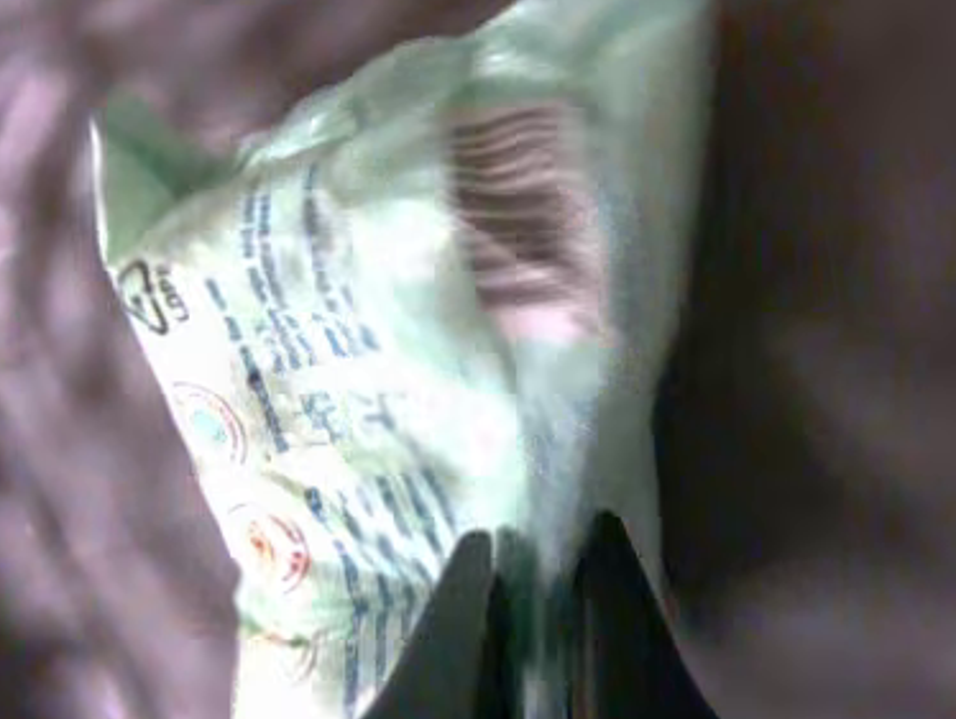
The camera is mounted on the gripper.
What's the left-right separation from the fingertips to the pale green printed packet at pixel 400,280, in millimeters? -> left by 15 mm
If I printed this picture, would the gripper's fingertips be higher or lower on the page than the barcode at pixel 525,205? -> lower
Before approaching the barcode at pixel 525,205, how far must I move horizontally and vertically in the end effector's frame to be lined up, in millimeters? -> right by 2 mm, up by 34 mm
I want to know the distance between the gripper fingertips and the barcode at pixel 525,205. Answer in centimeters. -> 5 cm
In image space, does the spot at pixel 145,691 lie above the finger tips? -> no
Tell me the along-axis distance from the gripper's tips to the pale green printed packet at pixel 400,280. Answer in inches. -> 1 in
